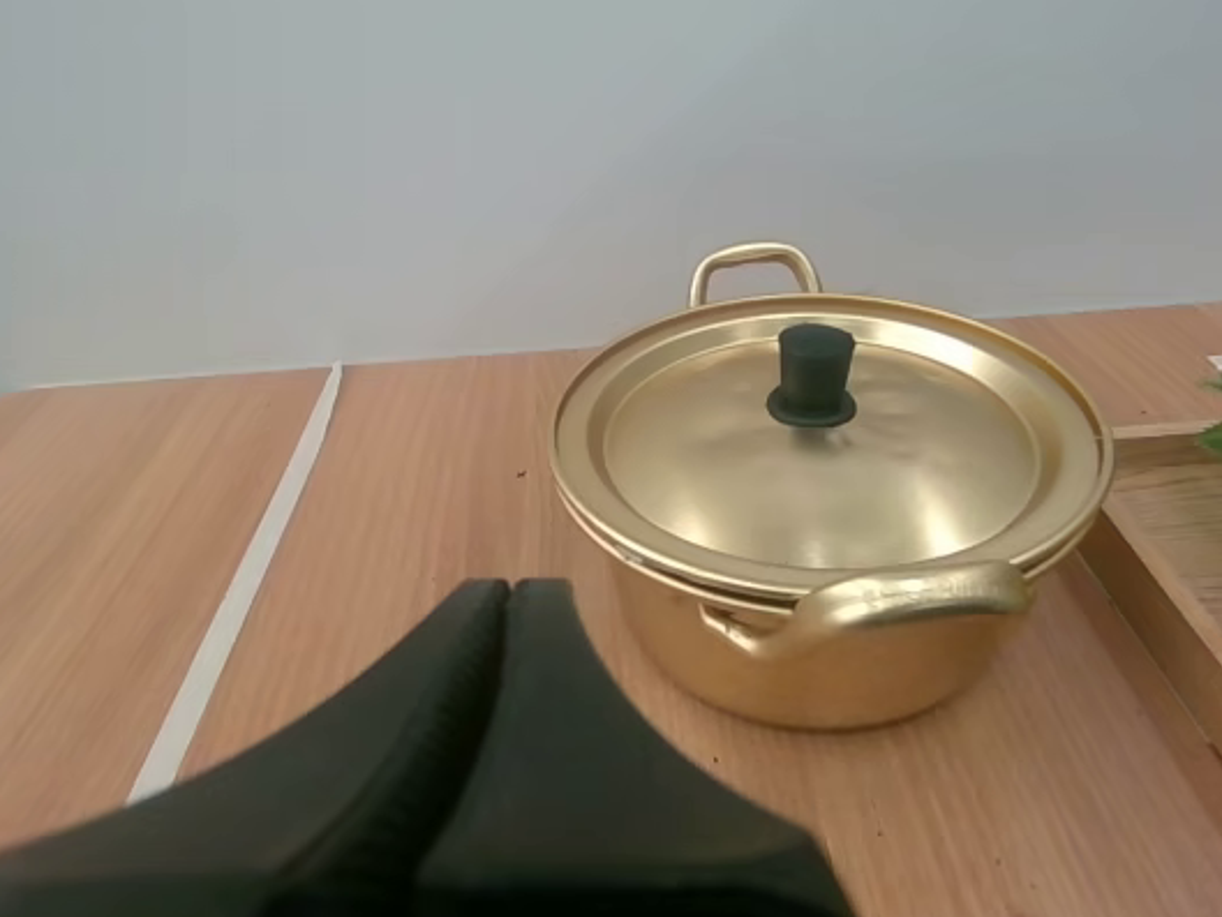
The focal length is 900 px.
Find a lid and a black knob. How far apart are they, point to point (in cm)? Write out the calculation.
Lid: pixel (779, 446), depth ≈ 27.0 cm
Black knob: pixel (816, 354), depth ≈ 26.6 cm
Gap in the image plane ≈ 2.9 cm
Depth gap = 27.0 - 26.6 = 0.4 cm
Total distance = sqrt(gap in the image plane^2 + depth gap^2) = sqrt(2.9^2 + 0.4^2) = 2.9 cm
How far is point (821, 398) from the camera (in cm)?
27.4
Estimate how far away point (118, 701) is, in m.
0.30
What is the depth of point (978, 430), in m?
0.28
